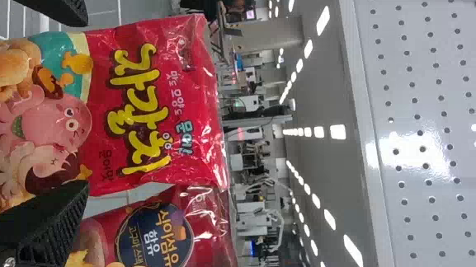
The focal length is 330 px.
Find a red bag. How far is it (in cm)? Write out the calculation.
Position in the image: (111, 108)
Edges: (74, 33), (94, 194)
Size in pixels = √((94 - 74)² + (194 - 33)²) = 162 px
True size ≈ 14.8 cm
Depth = focal length · true size / size in pixels = 330 · 14.8 / 162 = 30.1 cm
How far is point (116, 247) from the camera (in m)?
0.276
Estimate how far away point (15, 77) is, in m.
0.274
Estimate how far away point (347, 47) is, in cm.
32.8
